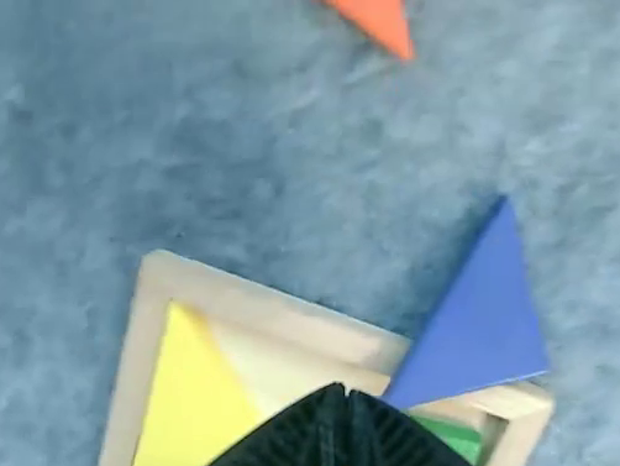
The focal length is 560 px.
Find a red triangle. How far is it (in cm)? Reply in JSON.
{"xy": [379, 17], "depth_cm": 12.9}
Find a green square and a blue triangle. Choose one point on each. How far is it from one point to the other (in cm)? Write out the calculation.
Green square: pixel (462, 439), depth: about 16.1 cm
Blue triangle: pixel (482, 340), depth: about 15.1 cm
Offset in the image plane: about 3.0 cm
Depth offset = 16.1 - 15.1 = 1.0 cm
Straight-line distance = sqrt(offset in the image plane^2 + depth offset^2) = sqrt(3.0^2 + 1.0^2) = 3.2 cm
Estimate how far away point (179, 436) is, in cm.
16.8
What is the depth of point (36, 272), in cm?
16.6
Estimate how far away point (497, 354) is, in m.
0.15
